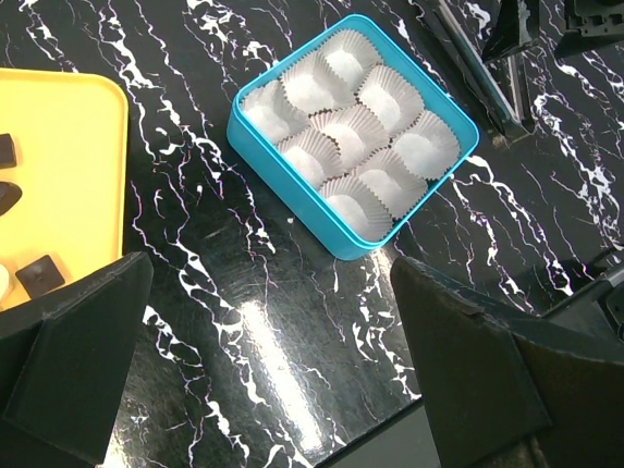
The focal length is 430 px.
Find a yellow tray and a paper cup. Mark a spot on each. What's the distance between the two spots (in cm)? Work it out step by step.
Yellow tray: pixel (65, 119), depth ≈ 38.5 cm
Paper cup: pixel (386, 93), depth ≈ 44.7 cm
Offset across the image ≈ 31.0 cm
Depth offset = 44.7 - 38.5 = 6.2 cm
Distance = sqrt(offset across the image^2 + depth offset^2) = sqrt(31.0^2 + 6.2^2) = 31.6 cm
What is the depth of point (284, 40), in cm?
46.9
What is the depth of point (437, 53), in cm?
51.4
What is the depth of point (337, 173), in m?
0.403
